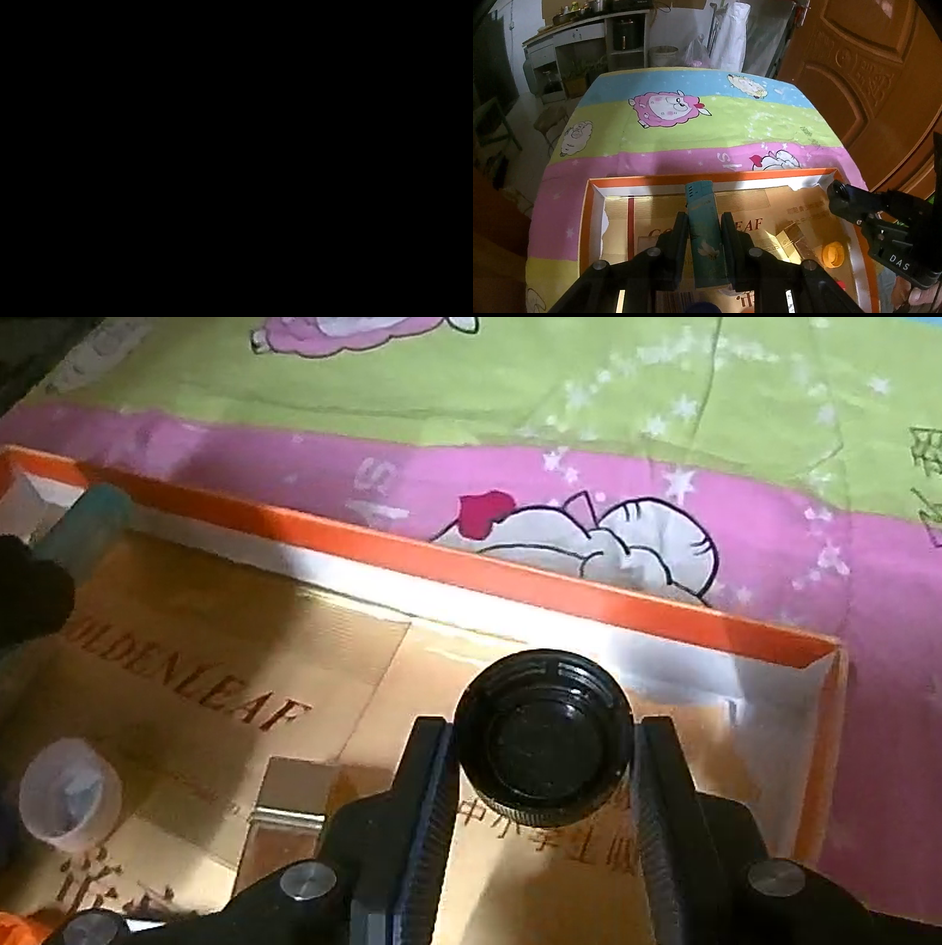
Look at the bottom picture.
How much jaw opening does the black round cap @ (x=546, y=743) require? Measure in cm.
about 2.9 cm

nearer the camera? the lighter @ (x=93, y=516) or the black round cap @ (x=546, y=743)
the black round cap

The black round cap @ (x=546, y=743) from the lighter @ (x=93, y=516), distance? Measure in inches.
about 5.5 in

